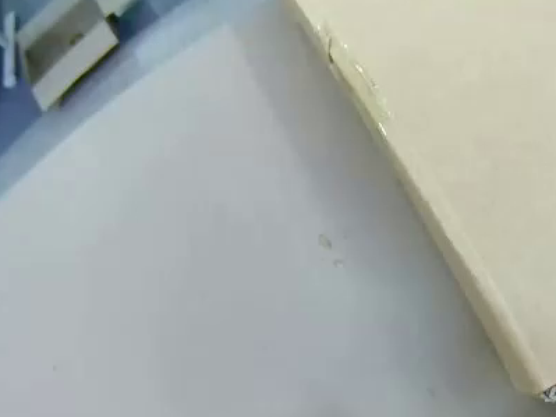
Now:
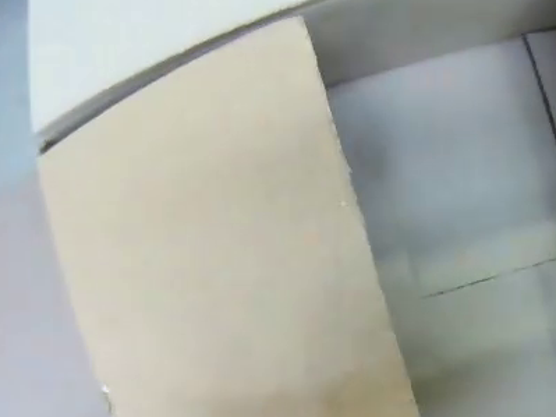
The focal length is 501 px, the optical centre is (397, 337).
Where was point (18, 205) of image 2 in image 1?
[137, 95]
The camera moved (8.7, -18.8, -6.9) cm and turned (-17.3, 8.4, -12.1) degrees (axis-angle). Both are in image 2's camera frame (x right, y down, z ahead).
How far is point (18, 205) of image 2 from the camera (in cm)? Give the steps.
Match in image 1: (137, 95)
Lens distortion: too large to triangulate
Estimated depth ≈ 26.2 cm
